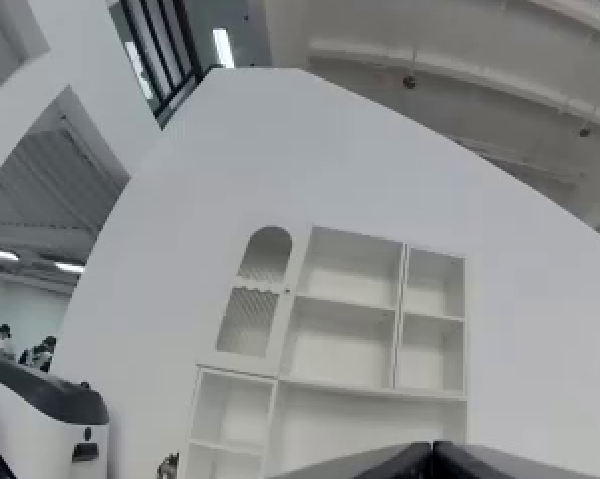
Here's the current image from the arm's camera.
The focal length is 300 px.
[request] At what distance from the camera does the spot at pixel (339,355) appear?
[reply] 1.25 m.
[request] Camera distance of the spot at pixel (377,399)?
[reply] 1.15 m.
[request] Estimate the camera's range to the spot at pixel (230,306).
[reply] 1.16 m.
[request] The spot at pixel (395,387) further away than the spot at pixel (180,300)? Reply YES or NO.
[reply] NO.
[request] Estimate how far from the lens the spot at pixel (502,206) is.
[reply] 1.61 m.
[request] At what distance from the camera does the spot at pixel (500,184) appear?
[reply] 1.72 m.
